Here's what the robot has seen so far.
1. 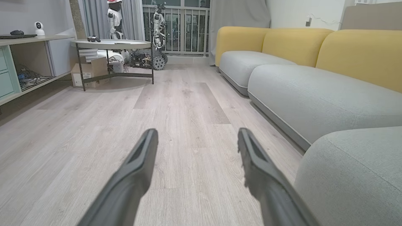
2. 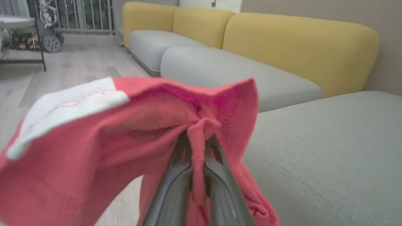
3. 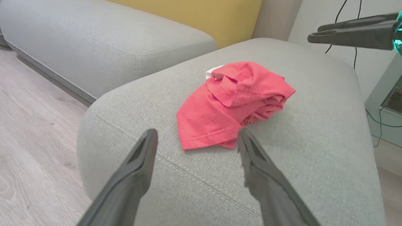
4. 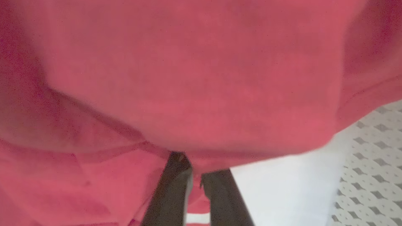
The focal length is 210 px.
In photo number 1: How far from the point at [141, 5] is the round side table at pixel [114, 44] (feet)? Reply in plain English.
5.7ft
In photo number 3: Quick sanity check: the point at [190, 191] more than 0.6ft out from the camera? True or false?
True
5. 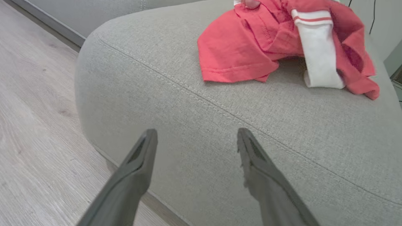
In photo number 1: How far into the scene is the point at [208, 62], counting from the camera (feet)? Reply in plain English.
Roughly 12.3ft from the viewpoint.
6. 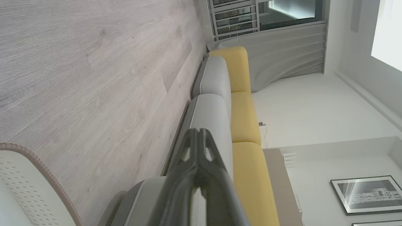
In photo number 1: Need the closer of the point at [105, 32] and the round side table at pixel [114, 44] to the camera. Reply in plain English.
The round side table at pixel [114, 44], it seems.
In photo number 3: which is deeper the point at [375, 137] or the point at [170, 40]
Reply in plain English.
The point at [375, 137].
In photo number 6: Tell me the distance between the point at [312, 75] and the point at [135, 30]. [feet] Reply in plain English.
Looks like 12.0ft.
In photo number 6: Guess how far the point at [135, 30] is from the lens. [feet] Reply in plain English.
Approximately 3.5ft.
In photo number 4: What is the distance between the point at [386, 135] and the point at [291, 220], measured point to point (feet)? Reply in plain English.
Around 0.4ft.
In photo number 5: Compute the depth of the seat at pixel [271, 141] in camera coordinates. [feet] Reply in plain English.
0.8ft or so.
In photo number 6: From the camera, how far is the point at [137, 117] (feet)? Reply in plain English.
It's about 3.3ft away.
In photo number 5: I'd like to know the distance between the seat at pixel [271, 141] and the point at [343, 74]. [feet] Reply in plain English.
Best guess: 0.5ft.
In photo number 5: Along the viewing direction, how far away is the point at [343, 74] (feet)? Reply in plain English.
0.9ft or so.
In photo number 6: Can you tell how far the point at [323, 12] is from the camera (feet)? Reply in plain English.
I'd say 11.2ft.
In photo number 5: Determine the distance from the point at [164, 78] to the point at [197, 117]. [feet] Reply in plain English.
0.2ft or so.
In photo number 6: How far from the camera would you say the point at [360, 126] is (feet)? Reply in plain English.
Close to 8.1ft.
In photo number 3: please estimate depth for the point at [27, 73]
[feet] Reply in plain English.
Approximately 3.5ft.
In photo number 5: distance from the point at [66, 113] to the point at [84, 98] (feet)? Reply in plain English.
Best guess: 1.0ft.
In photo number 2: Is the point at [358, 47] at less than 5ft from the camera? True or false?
True
